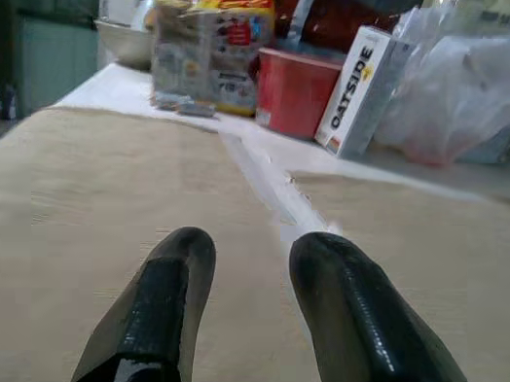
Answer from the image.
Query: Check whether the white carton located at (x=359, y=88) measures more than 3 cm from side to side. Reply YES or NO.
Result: YES
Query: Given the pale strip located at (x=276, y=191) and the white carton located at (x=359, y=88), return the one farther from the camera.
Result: the white carton
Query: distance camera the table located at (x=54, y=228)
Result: 17.4 cm
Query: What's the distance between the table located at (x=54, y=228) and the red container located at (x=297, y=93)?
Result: 31.3 cm
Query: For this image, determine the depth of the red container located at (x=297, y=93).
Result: 41.4 cm
